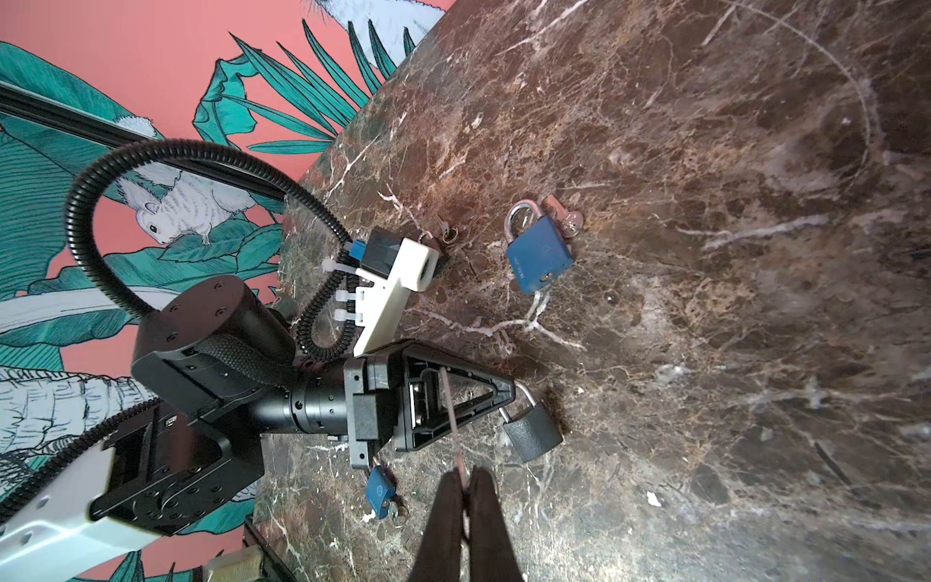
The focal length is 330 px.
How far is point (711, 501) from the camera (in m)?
0.169
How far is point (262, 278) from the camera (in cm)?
81.2
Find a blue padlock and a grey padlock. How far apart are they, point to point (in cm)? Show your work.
Blue padlock: pixel (538, 253), depth ≈ 24.4 cm
Grey padlock: pixel (531, 429), depth ≈ 22.2 cm
Gap in the image plane ≈ 11.5 cm
Depth gap = 24.4 - 22.2 = 2.2 cm
Total distance = √(gap in the image plane² + depth gap²) = √(11.5² + 2.2²) = 11.7 cm
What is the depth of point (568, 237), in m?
0.244
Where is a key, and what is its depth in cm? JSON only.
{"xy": [570, 219], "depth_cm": 24.1}
